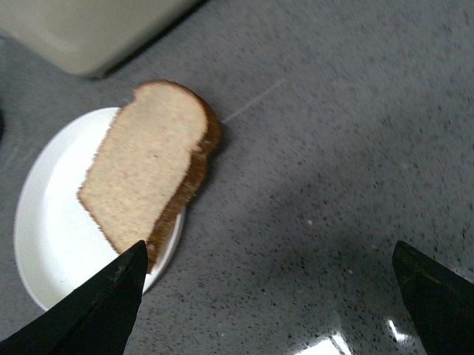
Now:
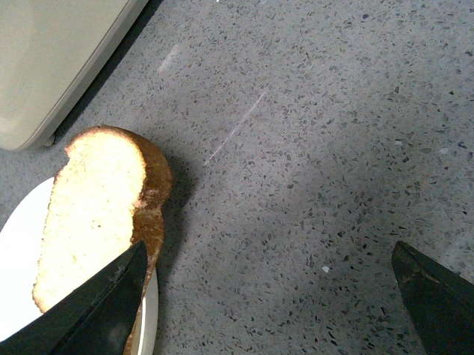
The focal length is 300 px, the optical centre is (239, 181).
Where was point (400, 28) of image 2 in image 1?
[403, 76]
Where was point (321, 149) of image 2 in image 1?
[327, 143]
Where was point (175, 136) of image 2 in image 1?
[219, 103]
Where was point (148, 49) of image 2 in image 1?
[209, 22]
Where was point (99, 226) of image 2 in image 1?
[155, 156]
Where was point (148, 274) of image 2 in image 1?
[187, 198]
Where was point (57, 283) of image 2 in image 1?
[104, 190]
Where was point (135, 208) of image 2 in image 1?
[192, 150]
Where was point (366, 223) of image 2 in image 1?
[343, 199]
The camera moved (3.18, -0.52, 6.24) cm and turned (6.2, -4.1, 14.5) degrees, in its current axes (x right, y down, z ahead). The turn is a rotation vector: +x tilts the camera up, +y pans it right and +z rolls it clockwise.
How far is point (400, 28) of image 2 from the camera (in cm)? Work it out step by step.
In image 1: (403, 76)
Lens distortion: small
Corrected for the turn = (403, 76) rotated by (-6.2, 4.1, -14.5) degrees = (397, 68)
Shift in y = 68 - 28 = 40 px
Pixels from centre = 68 - 181 = -113 px
Depth = (focal length * move down - pixels from centre * move ahead) / shift = (300 * (-0.52) - (-113) * 6.24) / 40 = (-156 - (-705.12)) / 40 = 549.12 / 40 = 13.7 cm
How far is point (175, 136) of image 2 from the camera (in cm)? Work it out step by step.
In image 1: (219, 103)
Lens distortion: small
Corrected for the turn = (219, 103) rotated by (-6.2, 4.1, -14.5) degrees = (226, 141)
Shift in x = 226 - 175 = 51 px
Pixels from centre = 226 - 239 = -13 px
Depth = (focal length * move right - pixels from centre * move ahead) / shift = (300 * 3.18 - (-13) * 6.24) / 51 = (954 - (-81.12)) / 51 = 1035.12 / 51 = 20.3 cm
